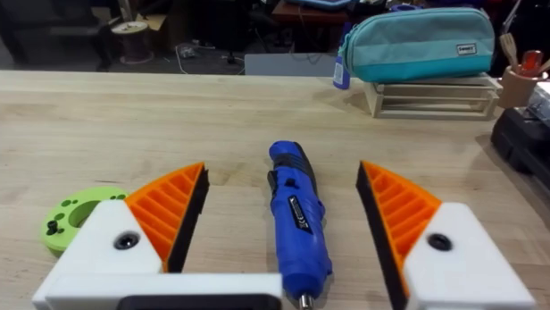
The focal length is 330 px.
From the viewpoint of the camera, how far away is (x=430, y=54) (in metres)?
0.491

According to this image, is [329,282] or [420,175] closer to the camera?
[329,282]

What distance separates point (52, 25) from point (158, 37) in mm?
1356

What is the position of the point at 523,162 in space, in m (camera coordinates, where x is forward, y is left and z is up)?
(0.407, -0.311, -0.009)

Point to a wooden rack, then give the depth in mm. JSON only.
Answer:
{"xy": [434, 88], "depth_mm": 500}

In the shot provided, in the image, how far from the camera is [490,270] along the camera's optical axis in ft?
0.347

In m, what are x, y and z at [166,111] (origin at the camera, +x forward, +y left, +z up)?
(0.552, 0.183, 0.074)

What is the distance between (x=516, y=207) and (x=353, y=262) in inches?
8.43

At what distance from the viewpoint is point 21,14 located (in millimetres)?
1689

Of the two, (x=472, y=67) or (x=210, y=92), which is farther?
(x=210, y=92)

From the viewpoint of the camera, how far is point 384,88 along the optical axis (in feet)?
1.635

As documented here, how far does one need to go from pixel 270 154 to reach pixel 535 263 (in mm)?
301

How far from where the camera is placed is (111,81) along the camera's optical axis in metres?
0.643

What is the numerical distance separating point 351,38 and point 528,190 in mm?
305

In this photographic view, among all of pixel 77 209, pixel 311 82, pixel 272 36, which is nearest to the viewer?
pixel 77 209

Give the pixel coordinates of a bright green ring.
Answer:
[72,219]

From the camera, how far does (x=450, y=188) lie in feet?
1.324

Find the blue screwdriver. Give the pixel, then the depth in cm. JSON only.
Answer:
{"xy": [300, 228], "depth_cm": 30.3}

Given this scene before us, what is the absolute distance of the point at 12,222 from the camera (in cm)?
36.7

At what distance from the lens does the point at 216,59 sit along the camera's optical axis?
2.978 m
